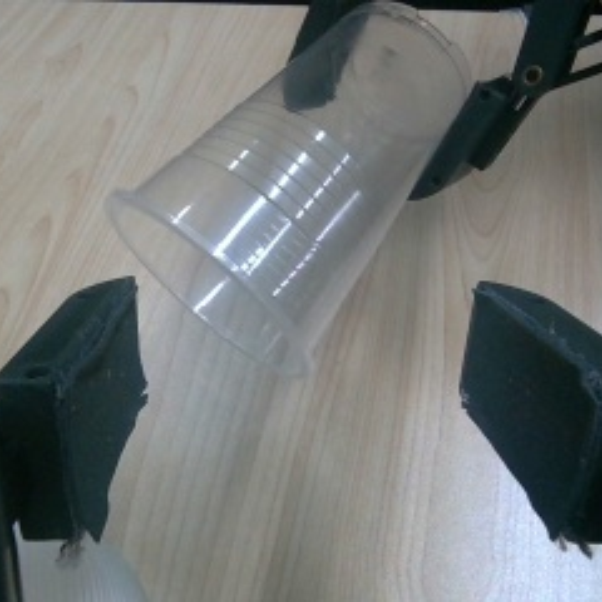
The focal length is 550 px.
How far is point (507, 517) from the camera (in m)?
0.19
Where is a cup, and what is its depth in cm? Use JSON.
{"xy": [254, 224], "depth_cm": 12.5}
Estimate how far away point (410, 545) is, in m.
0.18
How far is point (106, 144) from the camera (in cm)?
32.9
